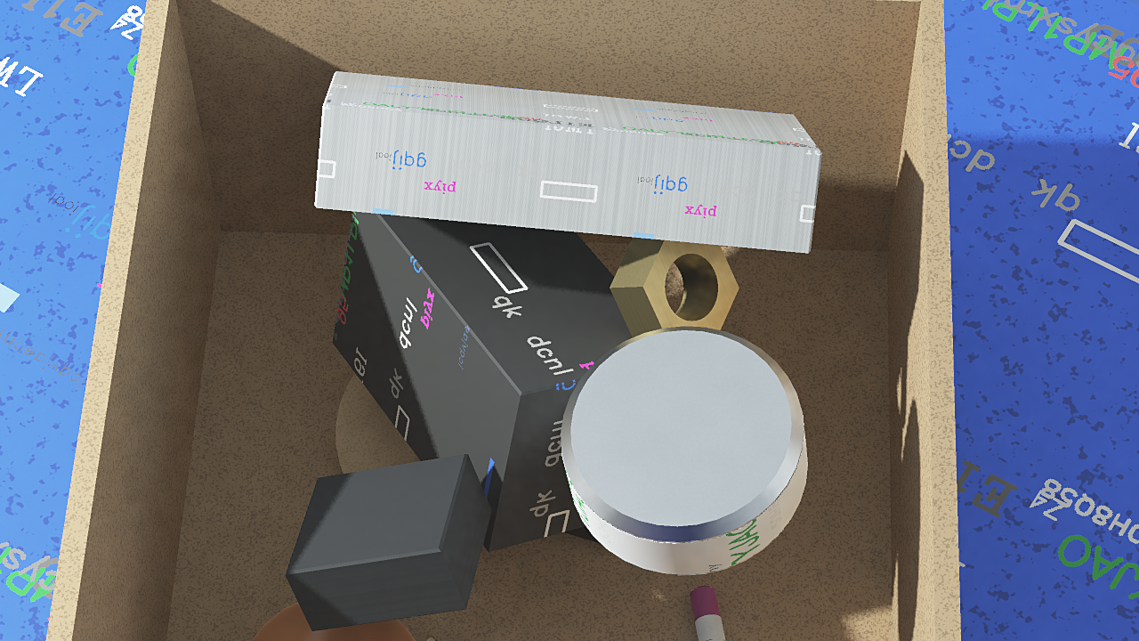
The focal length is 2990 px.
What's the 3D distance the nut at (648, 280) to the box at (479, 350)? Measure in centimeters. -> 6.6 cm
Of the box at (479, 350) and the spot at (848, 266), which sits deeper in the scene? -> The spot at (848, 266)
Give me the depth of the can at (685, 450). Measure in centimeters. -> 103.3 cm
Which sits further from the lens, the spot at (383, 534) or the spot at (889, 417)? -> The spot at (889, 417)
